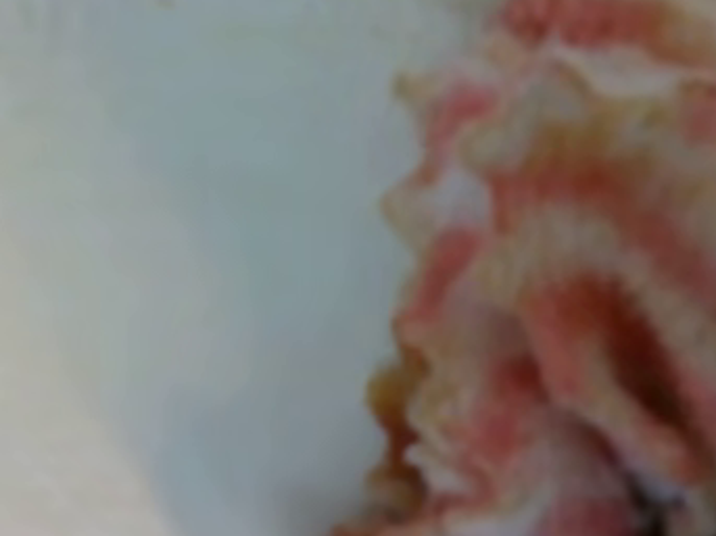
**distance point (61, 399) and point (15, 334)
In cm, please.**
0.8 cm

**distance camera point (213, 386)
[A] 7.5 cm
[B] 32.0 cm
[C] 19.7 cm
[D] 12.1 cm**
[D] 12.1 cm

**Please report the distance between the lens and point (128, 343).
[A] 11.9 cm
[B] 3.1 cm
[C] 6.1 cm**
[A] 11.9 cm

**How far into the scene is point (21, 484), counting from the camera?
[A] 55.6 cm
[B] 26.2 cm
[C] 12.3 cm**
[C] 12.3 cm

**Is it more than 30 cm from the camera to point (61, 399)?
[A] Yes
[B] No**
[B] No

**Could you work out the distance between point (236, 522) and point (3, 184)?
[A] 17.7 cm
[B] 36.2 cm
[C] 4.3 cm
[D] 8.7 cm**
[C] 4.3 cm

**the camera and point (236, 522) less than 18 cm apart?
[A] Yes
[B] No**
[A] Yes

